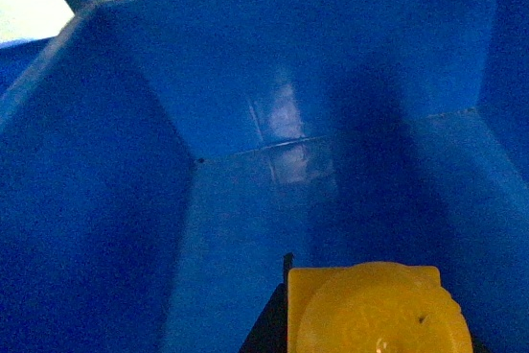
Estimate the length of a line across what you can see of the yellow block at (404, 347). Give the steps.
Real size ≈ 3.2 cm
Edge pixels: (288, 349), (472, 347)
Size in the image = √((472 − 288)² + (349 − 347)²) = 184 px
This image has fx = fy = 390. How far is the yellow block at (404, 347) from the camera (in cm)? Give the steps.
Depth = focal length × real size ÷ size in the image = 390 × 3.2 ÷ 184 = 6.8 cm
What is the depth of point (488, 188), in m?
0.334
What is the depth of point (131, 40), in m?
0.333
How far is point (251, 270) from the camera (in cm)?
31.8
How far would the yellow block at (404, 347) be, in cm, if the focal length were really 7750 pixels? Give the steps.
Depth = focal length × real size ÷ size in the image = 7750 × 3.2 ÷ 184 = 134.8 cm
